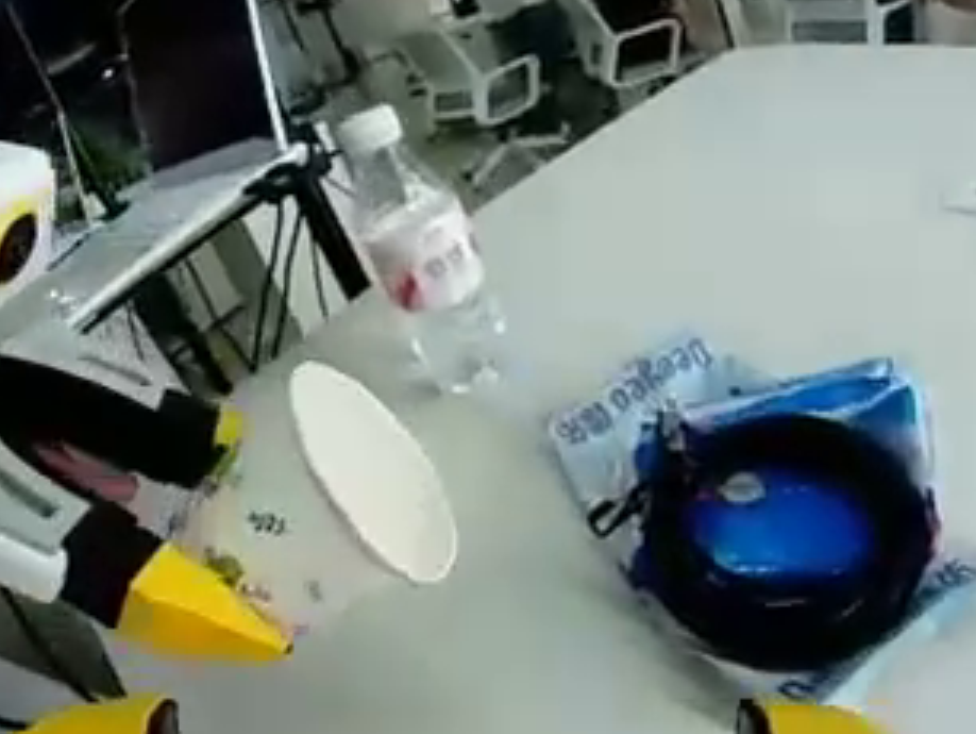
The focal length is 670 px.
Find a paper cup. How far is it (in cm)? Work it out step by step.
Position in the image: (326, 512)
Opposite edges: (244, 444), (415, 582)
Apparent size = sqrt((415 - 244)**2 + (582 - 444)**2) = 220 px
Real size ~ 5.9 cm
Distance = focal length * real size / apparent size = 670 * 5.9 / 220 = 18.0 cm
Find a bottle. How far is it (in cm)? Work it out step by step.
Position in the image: (413, 224)
Opposite edges: (373, 271), (471, 223)
Apparent size = sqrt((471 - 373)**2 + (271 - 223)**2) = 109 px
Real size ~ 6.0 cm
Distance = focal length * real size / apparent size = 670 * 6.0 / 109 = 36.9 cm
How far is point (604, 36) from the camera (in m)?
2.558
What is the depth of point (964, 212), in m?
0.357
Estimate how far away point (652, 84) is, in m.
2.859
